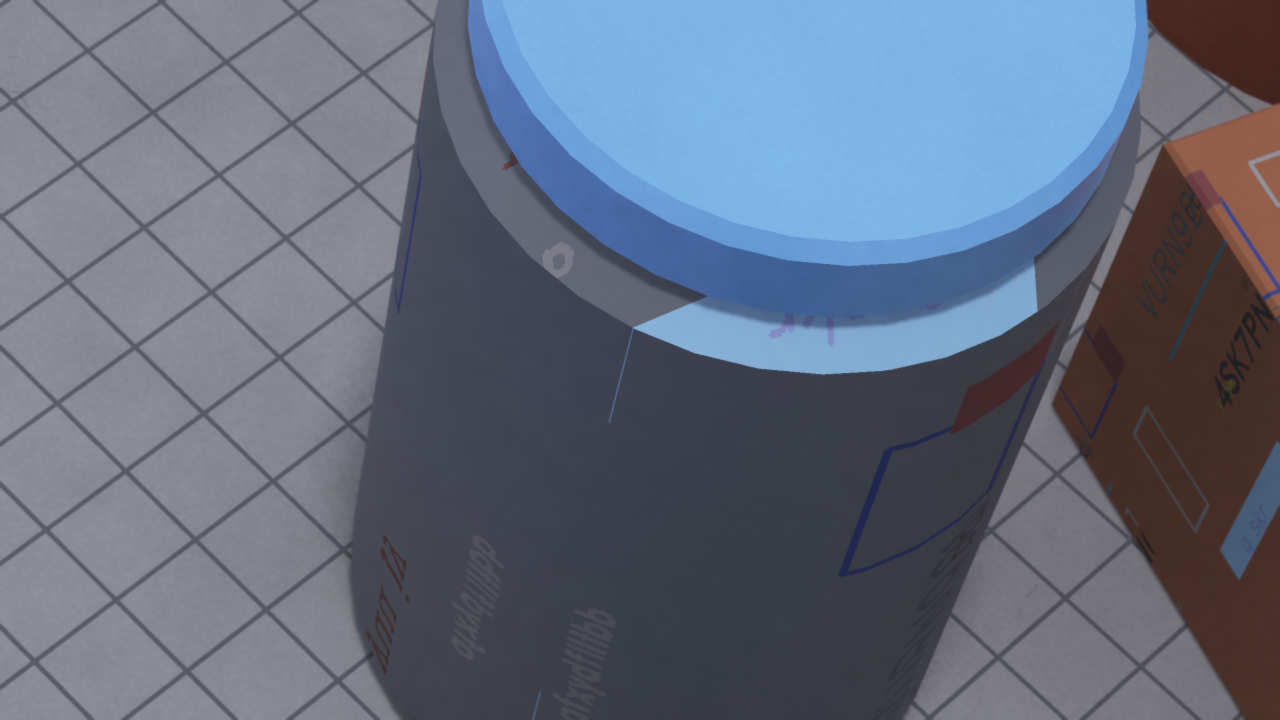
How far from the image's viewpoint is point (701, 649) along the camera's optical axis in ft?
1.784

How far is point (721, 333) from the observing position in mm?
484

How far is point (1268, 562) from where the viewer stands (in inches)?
23.55

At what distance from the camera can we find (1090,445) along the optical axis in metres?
0.639

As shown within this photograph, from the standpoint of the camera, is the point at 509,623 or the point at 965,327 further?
the point at 509,623

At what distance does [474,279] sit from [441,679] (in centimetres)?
9.3

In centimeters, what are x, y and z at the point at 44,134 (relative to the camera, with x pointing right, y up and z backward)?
(-9.4, 3.6, -64.8)

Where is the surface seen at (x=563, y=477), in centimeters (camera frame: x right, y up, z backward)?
(-1.0, -1.5, -51.9)

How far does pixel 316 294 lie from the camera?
2.097ft

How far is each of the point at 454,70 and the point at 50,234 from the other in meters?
0.156

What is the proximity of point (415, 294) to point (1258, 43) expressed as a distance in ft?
0.659

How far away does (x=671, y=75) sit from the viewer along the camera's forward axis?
0.481 m

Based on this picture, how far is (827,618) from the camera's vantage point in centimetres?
54.2

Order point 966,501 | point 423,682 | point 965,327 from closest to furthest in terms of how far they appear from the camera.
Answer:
point 965,327 < point 966,501 < point 423,682

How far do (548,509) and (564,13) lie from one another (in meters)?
0.074

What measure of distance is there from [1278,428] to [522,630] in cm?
11.4

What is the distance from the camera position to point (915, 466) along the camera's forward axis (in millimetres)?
513

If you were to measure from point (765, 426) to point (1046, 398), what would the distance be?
0.160 meters

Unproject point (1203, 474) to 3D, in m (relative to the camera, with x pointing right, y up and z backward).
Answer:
(0.084, -0.017, -0.608)

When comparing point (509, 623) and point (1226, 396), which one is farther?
point (1226, 396)

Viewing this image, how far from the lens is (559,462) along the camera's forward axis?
0.517m

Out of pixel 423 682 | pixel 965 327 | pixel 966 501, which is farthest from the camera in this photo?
pixel 423 682
